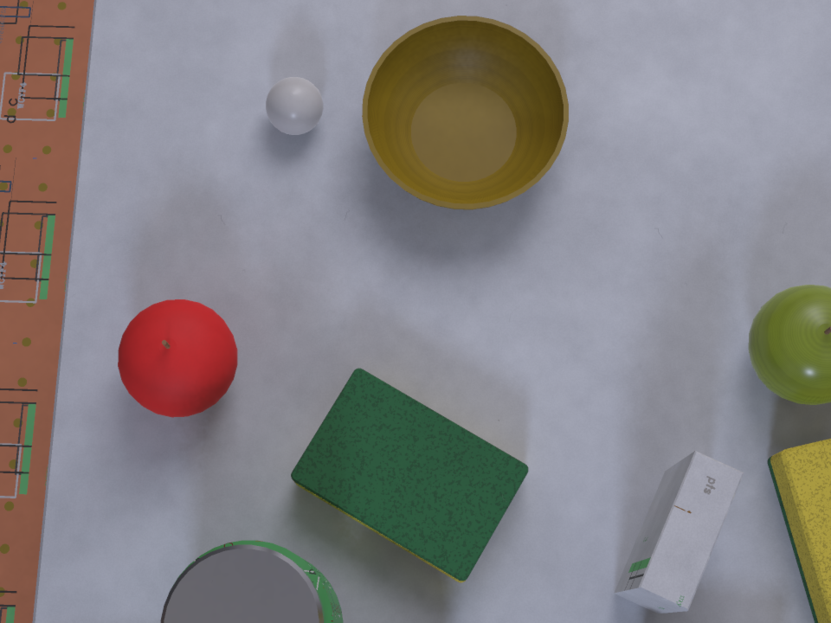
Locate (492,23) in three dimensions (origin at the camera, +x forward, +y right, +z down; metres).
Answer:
(0.765, 0.045, -0.167)

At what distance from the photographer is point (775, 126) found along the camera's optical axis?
78.8 cm

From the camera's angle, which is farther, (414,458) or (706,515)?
(414,458)

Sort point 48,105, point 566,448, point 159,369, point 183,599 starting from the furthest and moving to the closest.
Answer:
point 48,105 > point 566,448 > point 159,369 > point 183,599

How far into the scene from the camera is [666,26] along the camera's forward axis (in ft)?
2.637

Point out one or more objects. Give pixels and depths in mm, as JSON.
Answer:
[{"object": "ball", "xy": [294, 105], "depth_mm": 758}, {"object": "sponge", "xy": [409, 474], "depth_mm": 711}]

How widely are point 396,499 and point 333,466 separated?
0.038 metres

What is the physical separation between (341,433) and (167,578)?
0.415ft

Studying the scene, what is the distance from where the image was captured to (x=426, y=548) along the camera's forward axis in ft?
2.301

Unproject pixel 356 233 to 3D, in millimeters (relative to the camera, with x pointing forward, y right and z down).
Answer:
(774, -35, -46)

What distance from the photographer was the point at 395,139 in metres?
0.775

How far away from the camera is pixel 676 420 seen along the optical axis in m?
0.746

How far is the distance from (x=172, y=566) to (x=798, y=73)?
1.535ft

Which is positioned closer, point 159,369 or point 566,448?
point 159,369

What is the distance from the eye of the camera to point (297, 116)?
76.0cm

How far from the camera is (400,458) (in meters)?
0.713

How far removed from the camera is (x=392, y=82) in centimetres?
77.5

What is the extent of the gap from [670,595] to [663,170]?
0.866 feet
